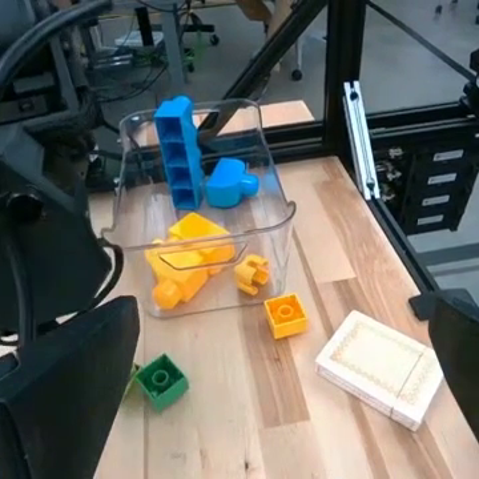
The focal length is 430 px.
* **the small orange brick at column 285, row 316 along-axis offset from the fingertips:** 10.0 inches
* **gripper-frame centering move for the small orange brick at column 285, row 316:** right 0.8 inches, then down 5.6 inches
